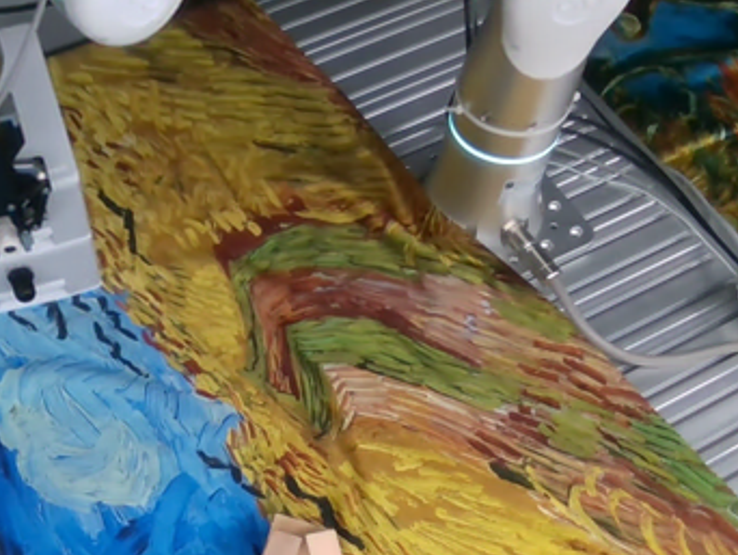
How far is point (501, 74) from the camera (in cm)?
99.9
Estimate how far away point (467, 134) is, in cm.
109.3
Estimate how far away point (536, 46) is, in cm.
94.9
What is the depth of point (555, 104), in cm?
102.7
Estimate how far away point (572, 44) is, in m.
0.950
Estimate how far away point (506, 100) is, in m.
1.021
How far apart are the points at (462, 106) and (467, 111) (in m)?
0.009
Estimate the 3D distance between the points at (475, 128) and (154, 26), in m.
0.472
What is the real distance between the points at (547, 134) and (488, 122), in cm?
6.8
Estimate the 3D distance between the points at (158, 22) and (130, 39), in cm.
2.4
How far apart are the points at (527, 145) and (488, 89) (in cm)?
8.5
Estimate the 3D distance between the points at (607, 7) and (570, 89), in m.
0.115
